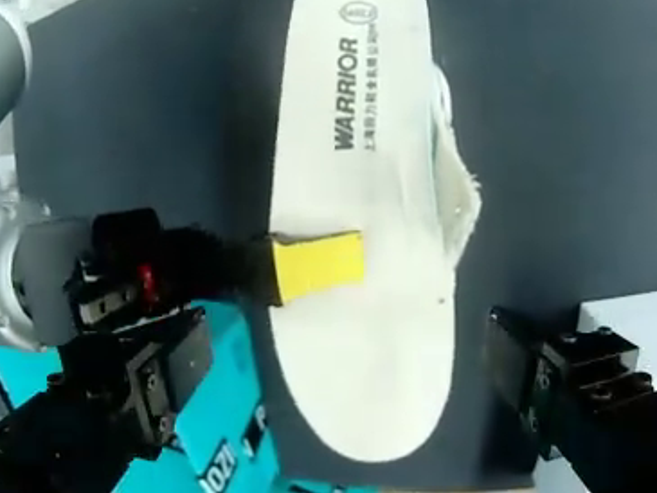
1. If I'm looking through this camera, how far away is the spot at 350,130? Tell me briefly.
Roughly 15.6 cm.
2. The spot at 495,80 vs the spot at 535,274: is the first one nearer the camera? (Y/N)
Y.
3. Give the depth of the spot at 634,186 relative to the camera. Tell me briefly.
About 27.7 cm from the camera.
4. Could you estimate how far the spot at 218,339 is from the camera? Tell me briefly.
35.6 cm.
